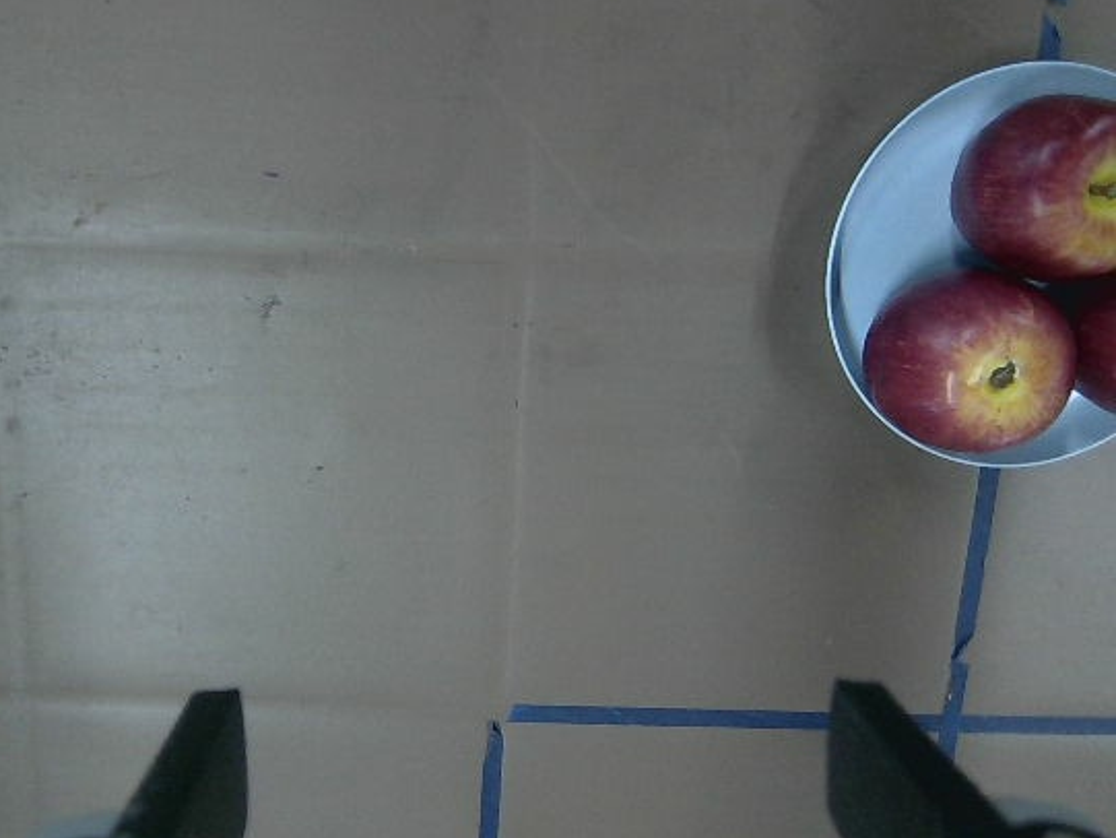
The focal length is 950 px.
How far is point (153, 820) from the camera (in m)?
0.110
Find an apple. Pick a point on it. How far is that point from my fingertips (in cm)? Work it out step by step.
Where the fingertips would meet: at (533, 715), depth ~ 16.0 cm
Apple: at (972, 351), depth ~ 38.8 cm
Ahead = object depth - fingertip depth = 38.8 - 16.0 = 22.8 cm
Right of the fingertips ~ 19.4 cm
Down from the fingertips ~ -6.2 cm
Straight-line distance = sqrt(ahead**2 + right**2 + down**2) = sqrt(22.8**2 + 19.4**2 + (-6.2)**2) = 30.6 cm
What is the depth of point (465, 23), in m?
0.428
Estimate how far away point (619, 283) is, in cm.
45.1
